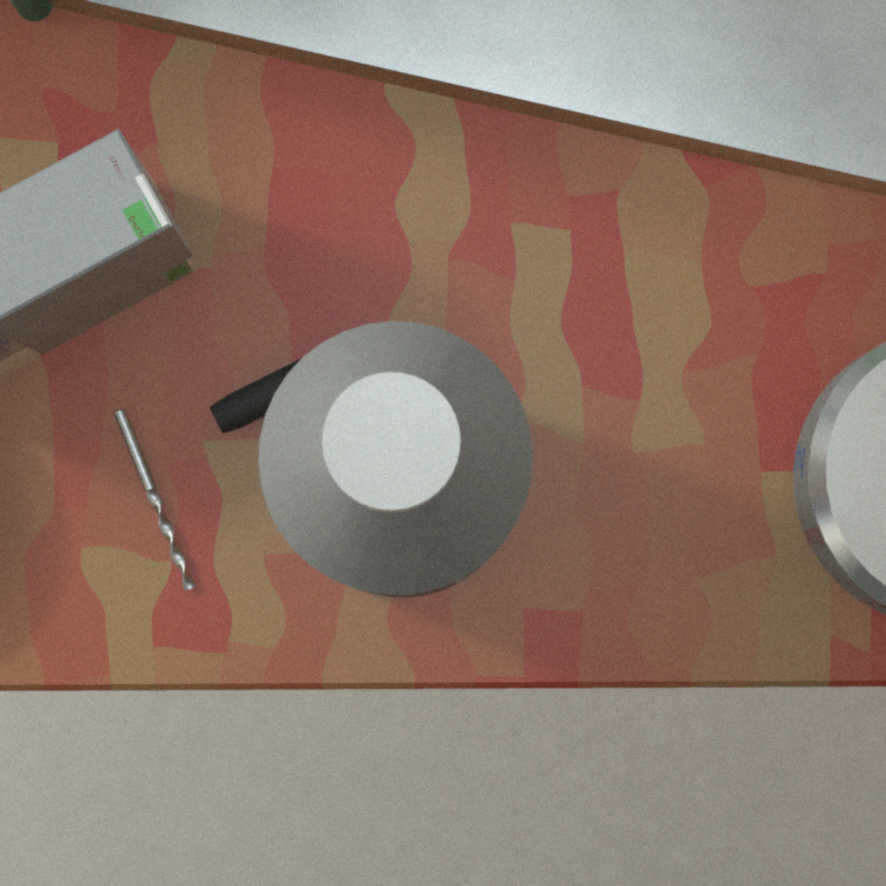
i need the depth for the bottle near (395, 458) Maybe 18.3 in.
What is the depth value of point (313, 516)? Looks like 19.7 in.
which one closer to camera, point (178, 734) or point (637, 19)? Looks like point (637, 19).
